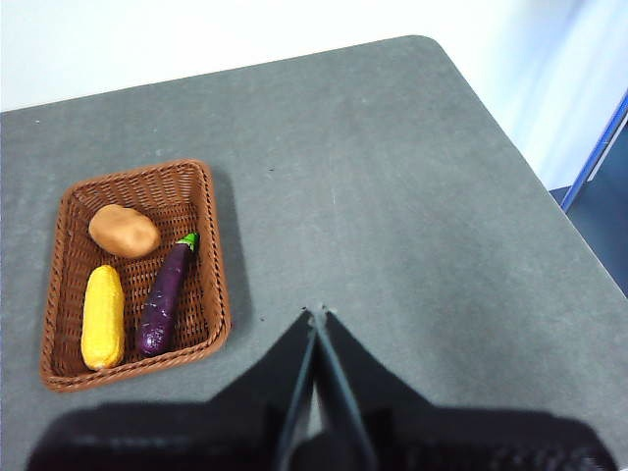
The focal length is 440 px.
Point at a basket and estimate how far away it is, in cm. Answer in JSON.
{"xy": [217, 255], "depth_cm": 51.2}
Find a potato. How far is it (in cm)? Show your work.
Pixel: (123, 231)
Endpoints: (93, 217), (156, 248)
Size in the image = sqrt((156 - 93)^2 + (248 - 217)^2) = 70 px
True size: about 8.4 cm
Distance from the camera = focal length * true size / size in the image = 440 * 8.4 / 70 = 52.8 cm
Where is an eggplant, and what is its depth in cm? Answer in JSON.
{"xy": [165, 297], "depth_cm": 49.4}
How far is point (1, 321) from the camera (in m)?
0.537
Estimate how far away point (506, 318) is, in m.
0.525
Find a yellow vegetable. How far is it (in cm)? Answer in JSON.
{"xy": [103, 315], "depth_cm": 48.2}
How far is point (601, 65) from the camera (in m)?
1.084
